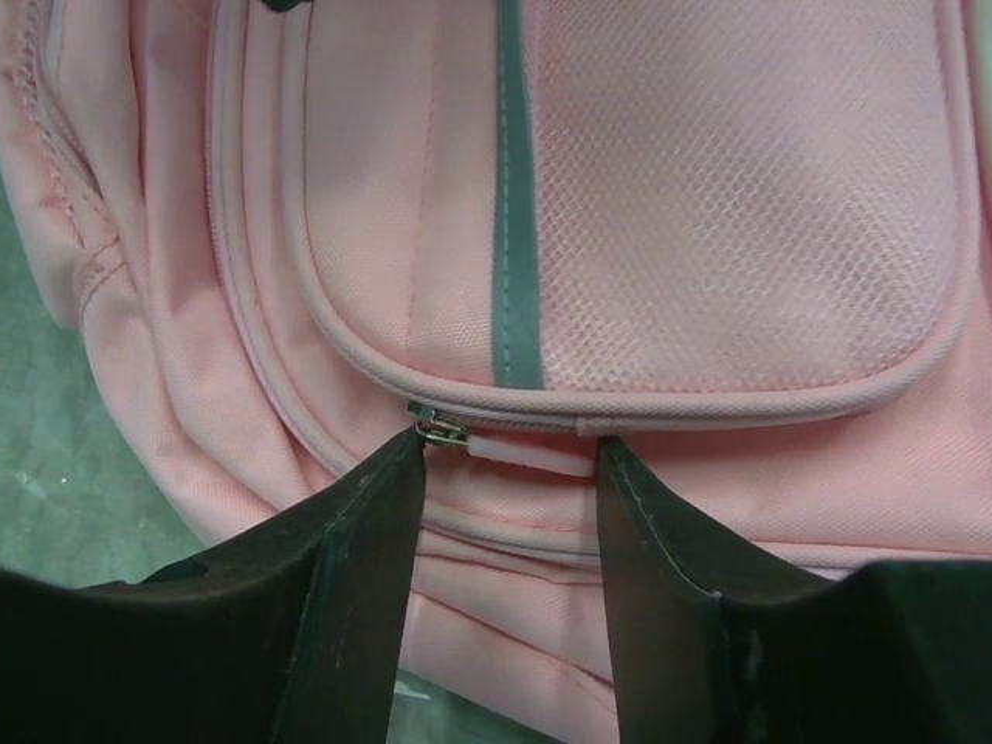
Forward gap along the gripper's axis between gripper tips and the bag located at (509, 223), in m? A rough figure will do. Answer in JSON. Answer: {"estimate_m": 0.03}
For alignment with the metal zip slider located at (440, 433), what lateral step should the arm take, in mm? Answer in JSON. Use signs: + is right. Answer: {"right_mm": -14}
